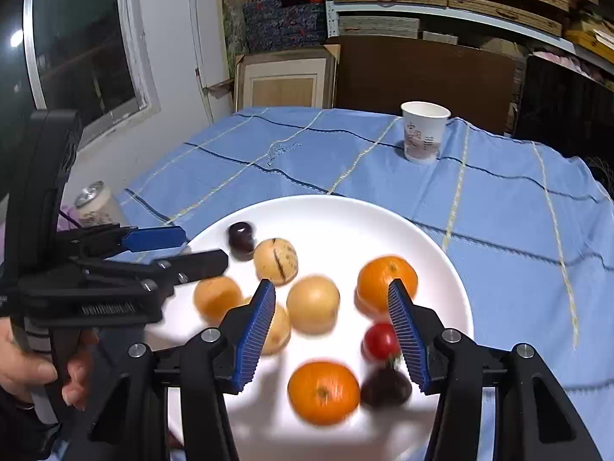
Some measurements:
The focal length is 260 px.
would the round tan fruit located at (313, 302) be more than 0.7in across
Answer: Yes
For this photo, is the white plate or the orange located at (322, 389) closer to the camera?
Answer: Comparing how far the white plate and the orange located at (322, 389) are from the camera, the nearer is the orange.
